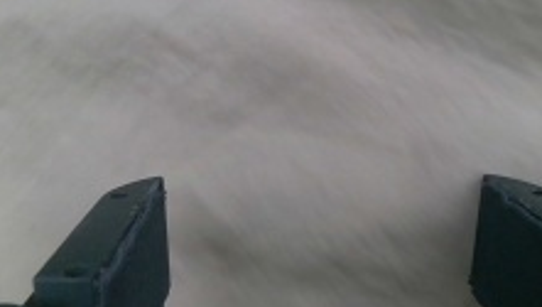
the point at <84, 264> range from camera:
7.2 centimetres
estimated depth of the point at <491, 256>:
9.7 centimetres
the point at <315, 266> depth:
11.0 centimetres
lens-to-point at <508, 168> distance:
11.7 centimetres
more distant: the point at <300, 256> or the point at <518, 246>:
The point at <300, 256>
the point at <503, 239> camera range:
9.2 centimetres
